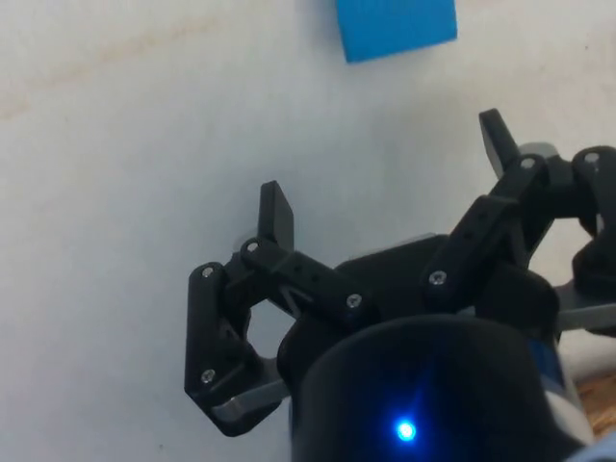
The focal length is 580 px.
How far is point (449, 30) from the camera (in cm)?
25.2
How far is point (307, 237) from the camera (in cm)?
36.3
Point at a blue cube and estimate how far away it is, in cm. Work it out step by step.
Position in the image: (377, 28)
Opposite edges: (341, 31), (456, 31)
Size in pixels = 456 - 341 = 115 px
Actual size ≈ 4.9 cm
Distance = focal length * actual size / size in pixels = 580 * 4.9 / 115 = 24.7 cm
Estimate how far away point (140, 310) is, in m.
0.392
